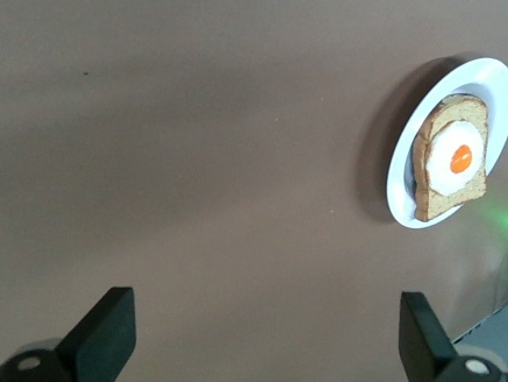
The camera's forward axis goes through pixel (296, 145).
<question>In centimetres, how far is the egg slice from the fingertips along x, y and z, given camera axes x right, y up, z backward? Positive values mean it lies in that axis's positive direction from the fingertips.</question>
<answer>(19.6, 6.1, -35.5)</answer>
<question>Find x, y, z, in centimetres, such that the bread is at the fingertip point plus (x, y, z) along the camera axes x right, y up, z backward.</question>
<answer>(19.7, 10.7, -35.2)</answer>
